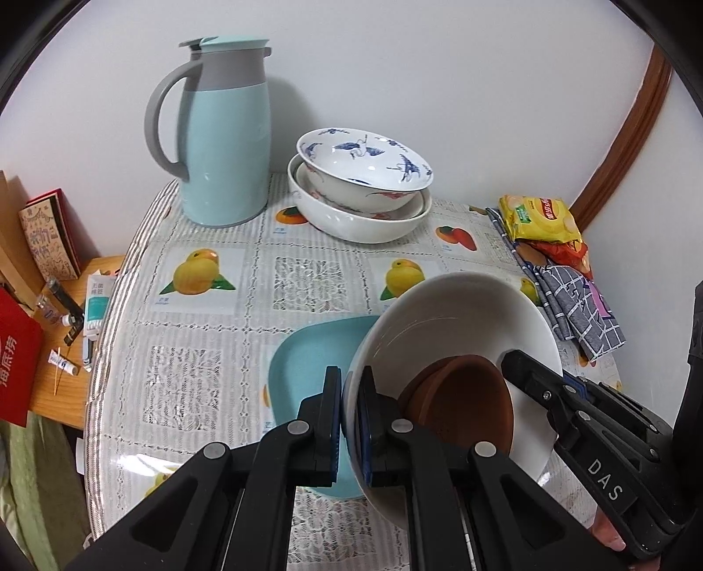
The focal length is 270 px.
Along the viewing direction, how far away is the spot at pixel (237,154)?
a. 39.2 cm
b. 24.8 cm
b
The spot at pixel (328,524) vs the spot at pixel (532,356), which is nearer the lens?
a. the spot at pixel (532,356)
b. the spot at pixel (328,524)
a
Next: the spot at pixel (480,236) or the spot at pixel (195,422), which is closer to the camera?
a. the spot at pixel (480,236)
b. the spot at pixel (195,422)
b
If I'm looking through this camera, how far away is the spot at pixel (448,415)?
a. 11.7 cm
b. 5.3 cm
a
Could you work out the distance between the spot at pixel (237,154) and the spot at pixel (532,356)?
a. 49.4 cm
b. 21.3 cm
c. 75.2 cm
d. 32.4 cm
d
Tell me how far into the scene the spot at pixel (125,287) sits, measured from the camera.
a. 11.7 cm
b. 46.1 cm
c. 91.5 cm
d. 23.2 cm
d
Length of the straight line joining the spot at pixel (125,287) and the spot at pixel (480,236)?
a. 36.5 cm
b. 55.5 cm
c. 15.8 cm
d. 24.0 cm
b
